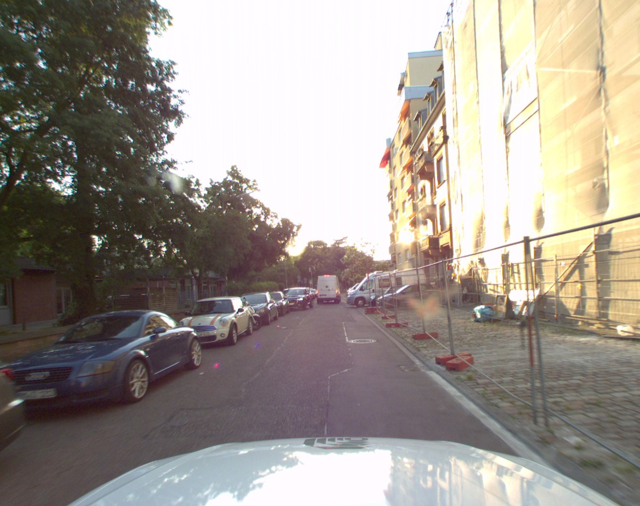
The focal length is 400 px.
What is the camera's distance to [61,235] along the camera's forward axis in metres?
12.0

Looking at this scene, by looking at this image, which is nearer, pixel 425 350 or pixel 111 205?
pixel 425 350

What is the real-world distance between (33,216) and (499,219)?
19.2m

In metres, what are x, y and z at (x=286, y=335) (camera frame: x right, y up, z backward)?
(-1.16, -2.77, -13.32)

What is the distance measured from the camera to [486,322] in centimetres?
1316

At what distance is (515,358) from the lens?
7.30 m

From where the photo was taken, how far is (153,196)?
11449 millimetres

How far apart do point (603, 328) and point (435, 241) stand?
22.0 metres

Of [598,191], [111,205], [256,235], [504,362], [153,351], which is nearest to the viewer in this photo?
[153,351]

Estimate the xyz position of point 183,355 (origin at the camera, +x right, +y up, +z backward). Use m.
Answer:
(-2.59, -1.93, -7.47)

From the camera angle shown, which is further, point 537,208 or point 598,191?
point 537,208

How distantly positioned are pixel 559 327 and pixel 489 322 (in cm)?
288

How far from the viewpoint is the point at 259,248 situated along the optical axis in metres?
35.2

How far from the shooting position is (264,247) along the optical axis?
1402 inches

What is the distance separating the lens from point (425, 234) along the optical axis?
123 feet

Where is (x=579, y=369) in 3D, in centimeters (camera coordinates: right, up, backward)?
(414, -183, -609)

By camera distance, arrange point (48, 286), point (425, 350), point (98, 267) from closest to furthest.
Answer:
point (425, 350) → point (98, 267) → point (48, 286)

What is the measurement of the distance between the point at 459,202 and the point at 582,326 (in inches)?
505

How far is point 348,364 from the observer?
788cm

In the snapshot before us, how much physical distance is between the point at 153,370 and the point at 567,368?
6774 mm

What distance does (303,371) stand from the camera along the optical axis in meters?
7.28

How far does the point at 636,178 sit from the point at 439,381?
9.24m

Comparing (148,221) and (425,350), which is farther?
(148,221)
